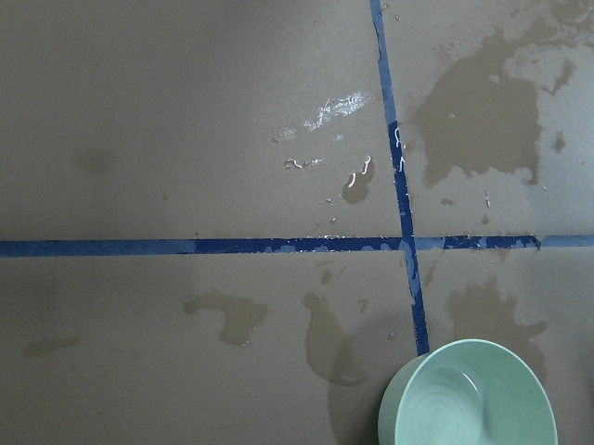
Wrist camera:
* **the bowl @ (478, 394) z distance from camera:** 31 cm
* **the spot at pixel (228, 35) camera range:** 32 cm
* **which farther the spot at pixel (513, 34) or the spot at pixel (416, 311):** The spot at pixel (513, 34)
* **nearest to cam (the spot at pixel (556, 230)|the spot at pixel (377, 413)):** The spot at pixel (377, 413)
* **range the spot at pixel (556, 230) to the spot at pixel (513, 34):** 19 cm
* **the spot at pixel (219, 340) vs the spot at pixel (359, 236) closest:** The spot at pixel (219, 340)
